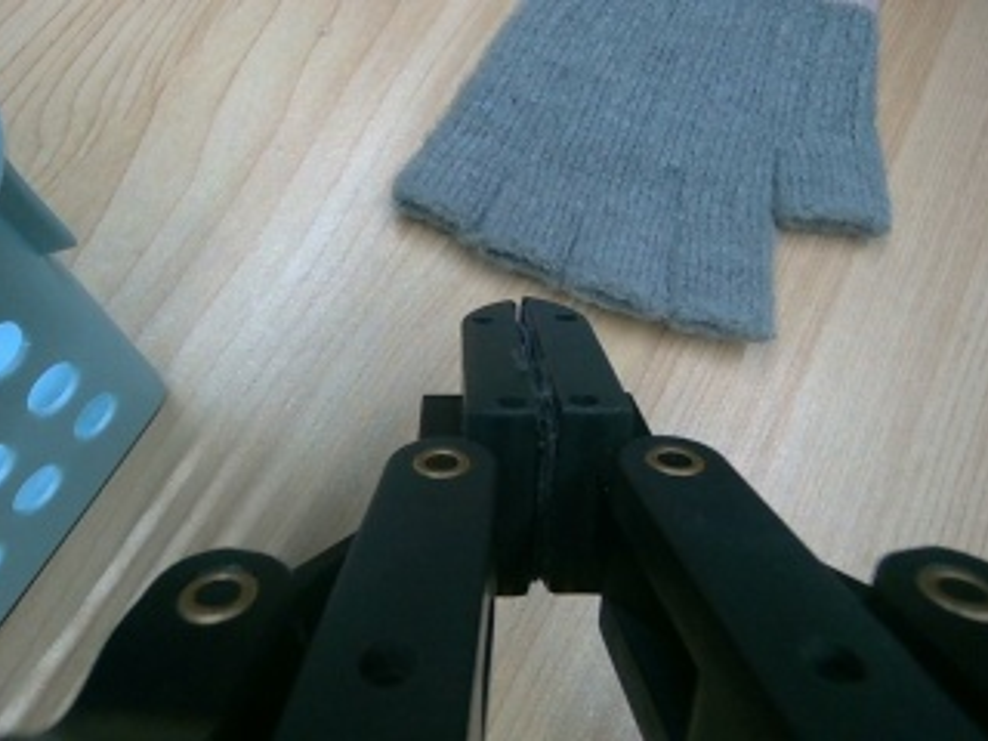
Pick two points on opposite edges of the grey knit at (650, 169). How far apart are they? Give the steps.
True size ≈ 12.3 cm
Opposite edges: (406, 169), (881, 169)
Size in the image = 881 - 406 = 475 px
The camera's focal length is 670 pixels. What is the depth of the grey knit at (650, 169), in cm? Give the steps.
Depth = focal length × true size / size in the image = 670 × 12.3 / 475 = 17.3 cm
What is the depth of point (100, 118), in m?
0.17
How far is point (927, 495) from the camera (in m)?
0.14
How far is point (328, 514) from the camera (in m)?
0.14
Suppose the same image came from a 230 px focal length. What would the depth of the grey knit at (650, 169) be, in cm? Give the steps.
Depth = focal length × true size / size in the image = 230 × 12.3 / 475 = 6.0 cm
